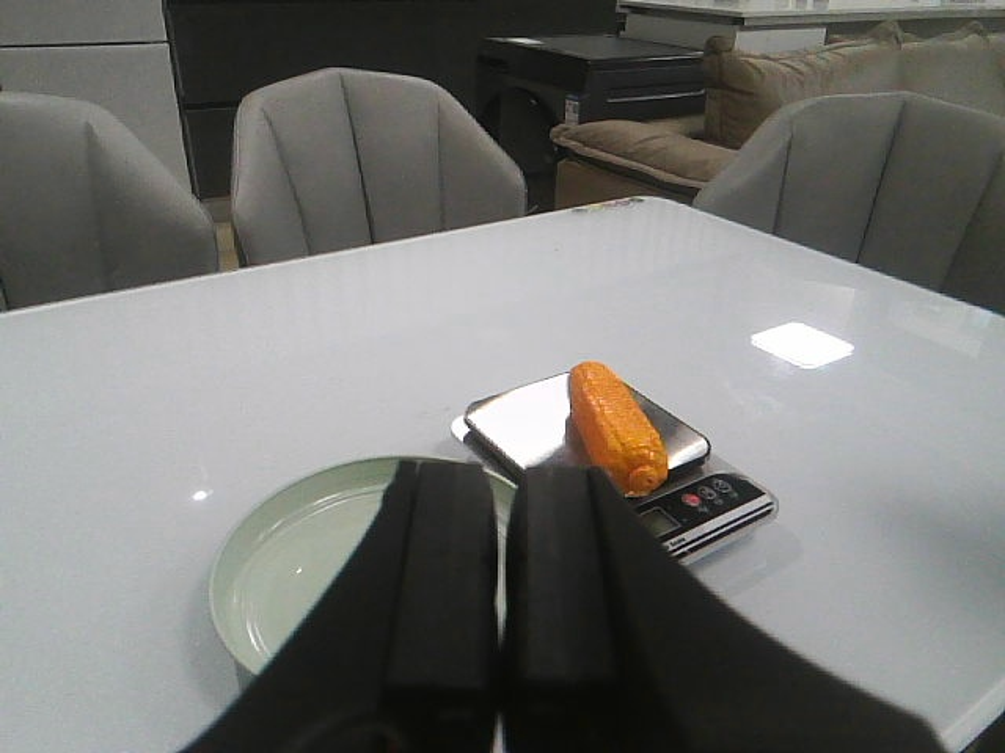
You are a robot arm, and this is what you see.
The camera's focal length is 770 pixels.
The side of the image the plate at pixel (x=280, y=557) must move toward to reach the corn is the right.
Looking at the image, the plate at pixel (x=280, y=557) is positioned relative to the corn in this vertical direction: down.
